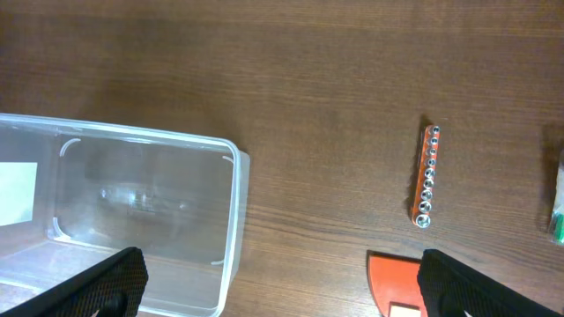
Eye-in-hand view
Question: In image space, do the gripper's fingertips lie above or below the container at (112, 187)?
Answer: below

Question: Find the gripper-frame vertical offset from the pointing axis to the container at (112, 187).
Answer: down by 136 mm

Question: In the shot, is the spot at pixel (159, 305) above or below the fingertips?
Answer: below

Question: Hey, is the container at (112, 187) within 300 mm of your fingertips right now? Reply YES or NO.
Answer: NO

